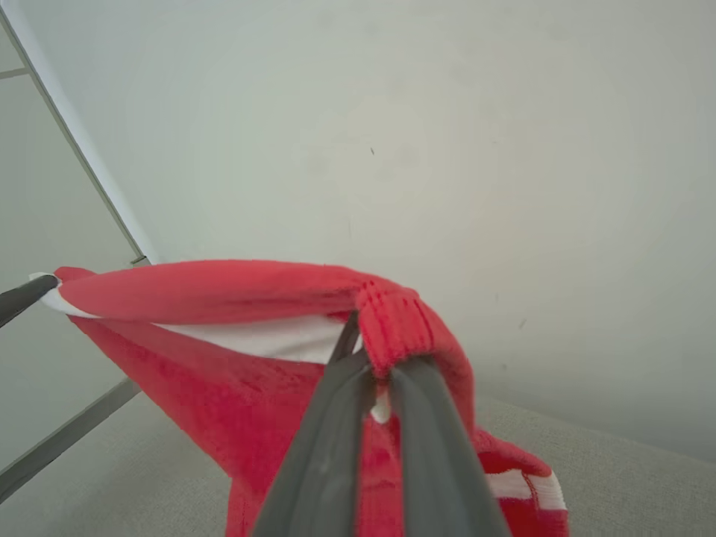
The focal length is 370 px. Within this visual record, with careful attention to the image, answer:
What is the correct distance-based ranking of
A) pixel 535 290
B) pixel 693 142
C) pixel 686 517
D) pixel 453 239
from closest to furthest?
pixel 686 517 < pixel 693 142 < pixel 535 290 < pixel 453 239

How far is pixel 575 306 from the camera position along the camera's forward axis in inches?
15.49

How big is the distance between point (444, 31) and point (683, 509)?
1.463 feet

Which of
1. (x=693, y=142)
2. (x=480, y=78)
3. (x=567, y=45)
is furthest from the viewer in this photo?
(x=480, y=78)

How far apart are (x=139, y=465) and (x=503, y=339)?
463 millimetres

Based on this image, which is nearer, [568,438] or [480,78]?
[568,438]

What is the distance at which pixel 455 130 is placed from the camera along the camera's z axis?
38.7cm

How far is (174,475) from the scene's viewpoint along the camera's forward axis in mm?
392

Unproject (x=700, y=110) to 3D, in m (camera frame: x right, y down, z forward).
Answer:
(0.259, -0.120, 0.245)

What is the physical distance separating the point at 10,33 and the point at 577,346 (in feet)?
4.036

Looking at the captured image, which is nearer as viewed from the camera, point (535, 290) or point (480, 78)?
point (480, 78)

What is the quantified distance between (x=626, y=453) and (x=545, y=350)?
0.575 feet

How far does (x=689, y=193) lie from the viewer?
274 millimetres

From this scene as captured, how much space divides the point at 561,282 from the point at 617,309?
0.063 m

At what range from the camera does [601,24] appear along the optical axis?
263 millimetres

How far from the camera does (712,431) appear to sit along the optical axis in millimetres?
355

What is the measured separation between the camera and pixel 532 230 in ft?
1.258

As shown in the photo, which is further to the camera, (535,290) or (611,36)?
(535,290)

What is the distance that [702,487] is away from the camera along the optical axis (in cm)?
24.6

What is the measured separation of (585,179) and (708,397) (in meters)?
0.269

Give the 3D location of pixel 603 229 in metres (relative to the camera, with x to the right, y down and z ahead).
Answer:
(0.239, -0.038, 0.334)

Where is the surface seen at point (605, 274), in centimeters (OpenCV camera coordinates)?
(25.5, 0.7, 35.5)

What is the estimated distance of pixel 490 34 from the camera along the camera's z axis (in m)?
0.318
